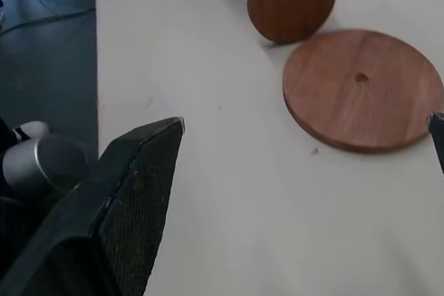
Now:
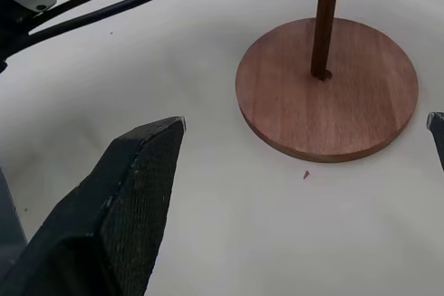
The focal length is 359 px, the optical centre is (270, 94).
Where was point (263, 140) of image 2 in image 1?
[291, 115]
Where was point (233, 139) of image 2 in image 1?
[268, 106]
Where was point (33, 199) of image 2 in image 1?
[111, 102]
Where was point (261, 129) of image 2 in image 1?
[292, 104]
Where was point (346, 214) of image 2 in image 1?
[335, 191]
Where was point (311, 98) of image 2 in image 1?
[342, 93]
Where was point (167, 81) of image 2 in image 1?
[234, 48]
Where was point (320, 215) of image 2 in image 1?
[313, 184]
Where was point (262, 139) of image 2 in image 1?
[291, 113]
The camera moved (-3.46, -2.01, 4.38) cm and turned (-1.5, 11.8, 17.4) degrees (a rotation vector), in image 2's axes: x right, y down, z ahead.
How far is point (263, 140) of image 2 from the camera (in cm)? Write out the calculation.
In image 1: (291, 115)
Lens distortion: small
Without the rotation = (291, 115) rotated by (1.5, -11.8, -17.4) degrees = (222, 110)
Shift in x = 222 - 263 = -41 px
Pixels from centre = 222 - 270 = -48 px
Depth = (focal length * move right - pixels from centre * move ahead) / shift = (359 * (-3.46) - (-48) * 4.38) / (-41) = (-1242.14 - (-210.24)) / (-41) = -1031.9 / (-41) = 25.2 cm
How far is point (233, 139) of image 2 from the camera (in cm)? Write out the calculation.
In image 1: (268, 106)
Lens distortion: small
Without the rotation = (268, 106) rotated by (1.5, -11.8, -17.4) degrees = (196, 108)
Shift in x = 196 - 233 = -37 px
Pixels from centre = 196 - 270 = -74 px
Depth = (focal length * move right - pixels from centre * move ahead) / shift = (359 * (-3.46) - (-74) * 4.38) / (-37) = (-1242.14 - (-324.12)) / (-37) = -918.02 / (-37) = 24.8 cm
